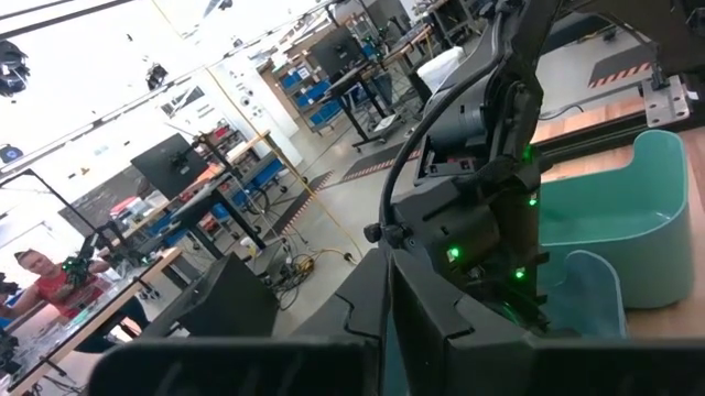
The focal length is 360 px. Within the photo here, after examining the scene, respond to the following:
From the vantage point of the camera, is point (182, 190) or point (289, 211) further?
point (289, 211)

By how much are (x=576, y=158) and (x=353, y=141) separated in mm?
4986

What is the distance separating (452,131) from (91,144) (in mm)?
4957

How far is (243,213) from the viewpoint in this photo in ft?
12.743

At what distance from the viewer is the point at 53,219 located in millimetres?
3417

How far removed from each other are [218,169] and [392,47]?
10.061 ft

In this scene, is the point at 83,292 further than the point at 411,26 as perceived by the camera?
No

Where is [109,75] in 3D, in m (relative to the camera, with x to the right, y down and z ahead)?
(-2.946, -1.511, 4.225)

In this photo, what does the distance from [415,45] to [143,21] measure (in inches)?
138.75

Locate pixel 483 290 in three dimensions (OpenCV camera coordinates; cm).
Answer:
(9.9, 7.0, 27.8)

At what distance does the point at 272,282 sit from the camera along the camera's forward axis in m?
3.111

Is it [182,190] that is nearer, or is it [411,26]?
[182,190]

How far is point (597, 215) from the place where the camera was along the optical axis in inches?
19.49

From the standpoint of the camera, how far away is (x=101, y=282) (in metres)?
2.667

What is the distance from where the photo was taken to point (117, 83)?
432.6cm

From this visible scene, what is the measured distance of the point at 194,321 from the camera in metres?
2.184

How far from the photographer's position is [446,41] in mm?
4921

